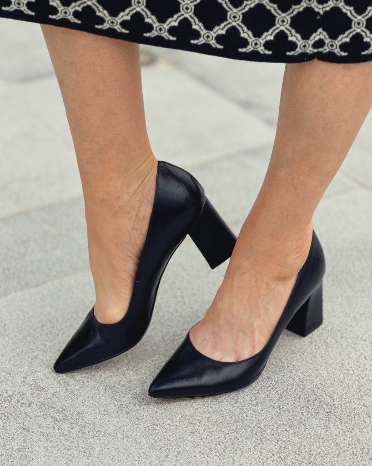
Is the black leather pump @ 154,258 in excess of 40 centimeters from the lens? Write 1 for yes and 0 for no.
1

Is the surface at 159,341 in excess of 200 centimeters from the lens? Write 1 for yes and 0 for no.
0

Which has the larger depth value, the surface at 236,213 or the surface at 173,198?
the surface at 236,213

